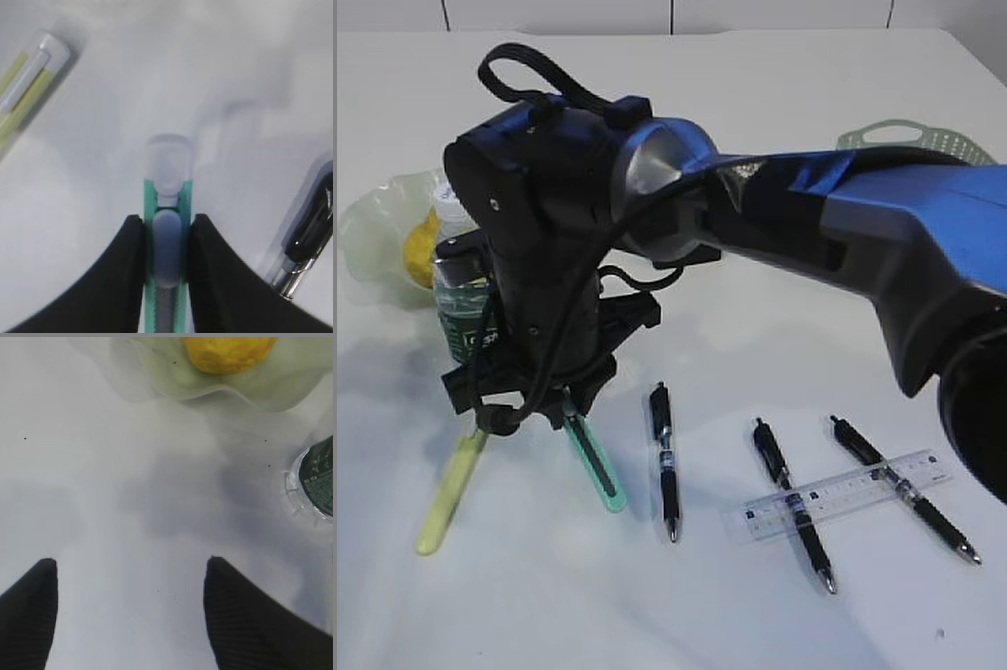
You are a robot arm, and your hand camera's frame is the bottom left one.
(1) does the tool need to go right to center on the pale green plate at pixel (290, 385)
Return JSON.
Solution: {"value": true}
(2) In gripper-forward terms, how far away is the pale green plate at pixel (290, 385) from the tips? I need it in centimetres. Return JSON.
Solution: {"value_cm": 16.0}
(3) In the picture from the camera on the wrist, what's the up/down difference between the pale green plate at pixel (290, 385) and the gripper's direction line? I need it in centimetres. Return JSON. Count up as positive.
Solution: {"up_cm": 5.6}
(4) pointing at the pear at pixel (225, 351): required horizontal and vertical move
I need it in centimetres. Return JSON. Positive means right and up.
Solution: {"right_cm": 6.9, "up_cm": 7.9}
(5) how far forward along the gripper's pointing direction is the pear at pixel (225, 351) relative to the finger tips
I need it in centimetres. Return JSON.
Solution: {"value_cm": 16.7}
